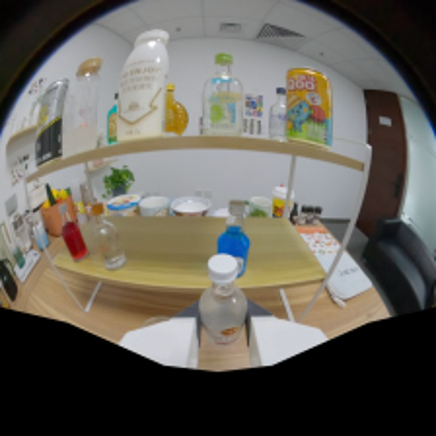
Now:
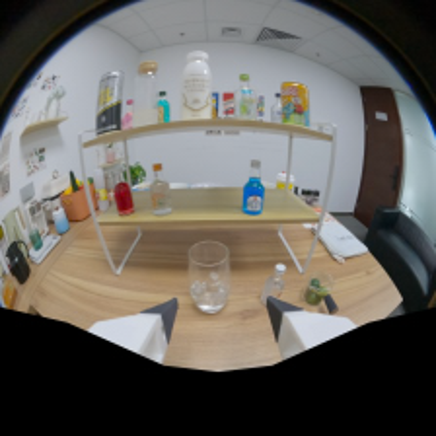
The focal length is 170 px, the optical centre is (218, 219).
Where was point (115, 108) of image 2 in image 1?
[52, 129]
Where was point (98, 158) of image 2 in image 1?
hidden
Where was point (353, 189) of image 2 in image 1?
[353, 196]
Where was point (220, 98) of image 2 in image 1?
hidden
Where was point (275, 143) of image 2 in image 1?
hidden
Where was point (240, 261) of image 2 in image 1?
hidden
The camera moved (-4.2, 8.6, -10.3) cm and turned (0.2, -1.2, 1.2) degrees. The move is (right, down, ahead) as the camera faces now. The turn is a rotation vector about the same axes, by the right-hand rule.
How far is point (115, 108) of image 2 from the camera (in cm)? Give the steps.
In image 1: (52, 129)
Lens distortion: too large to triangulate
Depth ≈ 21.6 cm
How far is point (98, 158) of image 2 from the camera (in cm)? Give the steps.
In image 1: hidden, so can't triangulate
Depth ≈ 114.6 cm
